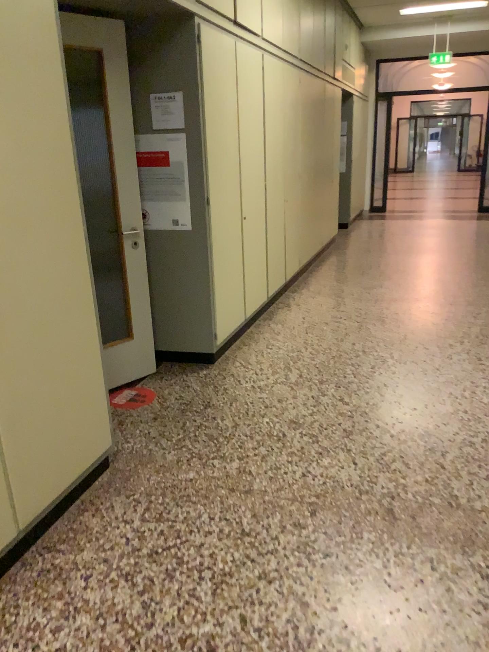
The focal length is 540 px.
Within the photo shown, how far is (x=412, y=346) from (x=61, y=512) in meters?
2.77

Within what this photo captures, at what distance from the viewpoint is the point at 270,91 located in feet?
14.9

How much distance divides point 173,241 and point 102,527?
193cm

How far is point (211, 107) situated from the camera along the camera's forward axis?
3.42 meters

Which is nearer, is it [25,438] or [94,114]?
[25,438]

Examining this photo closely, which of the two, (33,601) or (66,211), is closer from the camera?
(33,601)

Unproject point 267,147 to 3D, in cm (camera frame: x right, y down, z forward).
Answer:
(20, -145, 457)

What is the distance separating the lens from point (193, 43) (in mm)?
3213

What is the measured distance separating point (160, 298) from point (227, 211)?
0.75m

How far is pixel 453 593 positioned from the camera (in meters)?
1.85

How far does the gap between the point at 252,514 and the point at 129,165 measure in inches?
84.6

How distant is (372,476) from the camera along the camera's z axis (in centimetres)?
250

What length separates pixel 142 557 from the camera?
2.04 m

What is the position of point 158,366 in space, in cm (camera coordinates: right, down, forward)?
(-60, 34, 379)

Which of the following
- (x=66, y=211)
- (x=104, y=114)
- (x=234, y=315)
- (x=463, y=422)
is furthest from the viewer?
(x=234, y=315)

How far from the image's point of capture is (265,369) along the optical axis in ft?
12.2

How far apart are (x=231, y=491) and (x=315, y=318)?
8.25 feet

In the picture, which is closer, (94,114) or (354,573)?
(354,573)

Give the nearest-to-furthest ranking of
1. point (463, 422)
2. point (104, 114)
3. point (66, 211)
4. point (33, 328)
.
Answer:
point (33, 328) < point (66, 211) < point (463, 422) < point (104, 114)

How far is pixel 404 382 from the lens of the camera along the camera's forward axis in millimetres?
3465

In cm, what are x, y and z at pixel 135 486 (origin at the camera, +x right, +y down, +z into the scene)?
(-50, 77, 246)

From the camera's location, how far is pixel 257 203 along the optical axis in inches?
174

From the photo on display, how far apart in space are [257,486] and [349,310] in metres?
2.72
